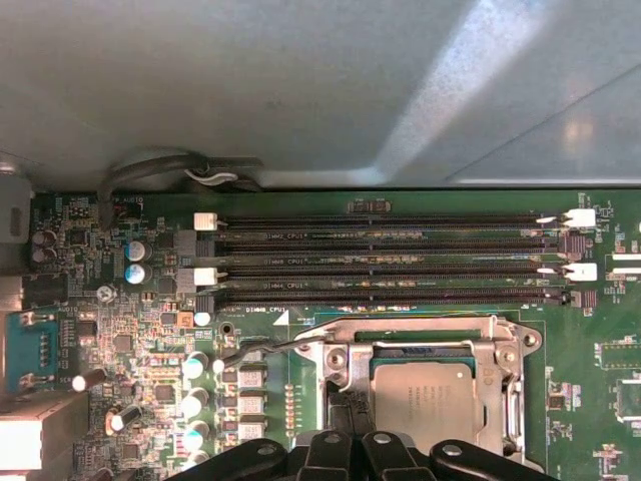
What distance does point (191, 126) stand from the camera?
0.336ft

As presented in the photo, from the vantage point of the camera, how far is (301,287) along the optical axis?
0.536 ft

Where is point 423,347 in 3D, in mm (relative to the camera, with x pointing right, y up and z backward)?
(41, -41, -160)

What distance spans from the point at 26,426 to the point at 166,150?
0.348ft

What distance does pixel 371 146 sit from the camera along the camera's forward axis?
0.388ft

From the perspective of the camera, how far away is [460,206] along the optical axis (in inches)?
6.50

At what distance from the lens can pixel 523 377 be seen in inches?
6.46

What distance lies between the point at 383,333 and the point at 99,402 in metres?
0.121

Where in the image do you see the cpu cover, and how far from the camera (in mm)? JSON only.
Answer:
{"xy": [416, 332], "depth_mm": 162}

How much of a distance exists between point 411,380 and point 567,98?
0.115 m

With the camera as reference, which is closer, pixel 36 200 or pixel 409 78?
pixel 409 78

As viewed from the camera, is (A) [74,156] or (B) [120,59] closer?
(B) [120,59]

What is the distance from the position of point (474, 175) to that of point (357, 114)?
7.4 cm

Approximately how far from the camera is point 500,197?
0.541 feet

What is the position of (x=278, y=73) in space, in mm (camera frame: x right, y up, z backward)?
(-8, 32, -74)

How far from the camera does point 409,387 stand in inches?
6.12

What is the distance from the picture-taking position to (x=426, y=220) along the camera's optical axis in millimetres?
164

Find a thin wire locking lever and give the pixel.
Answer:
(268, 347)

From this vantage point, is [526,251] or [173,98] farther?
[526,251]
